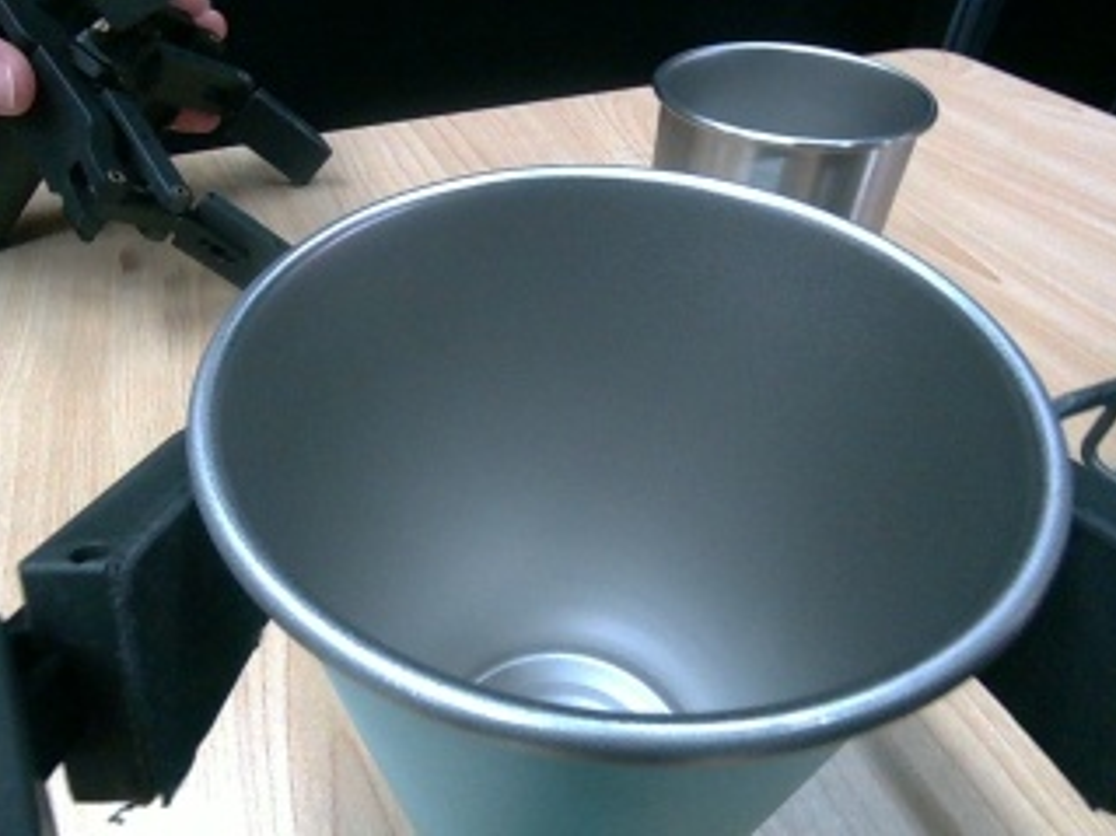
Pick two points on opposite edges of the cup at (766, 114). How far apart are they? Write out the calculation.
True span ≈ 7.2 cm
Edges: (657, 82), (909, 156)
Apparent span = √((909 − 657)² + (156 − 82)²) = 263 px
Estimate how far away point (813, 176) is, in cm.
19.5
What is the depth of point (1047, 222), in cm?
33.3
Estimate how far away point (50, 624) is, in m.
0.060
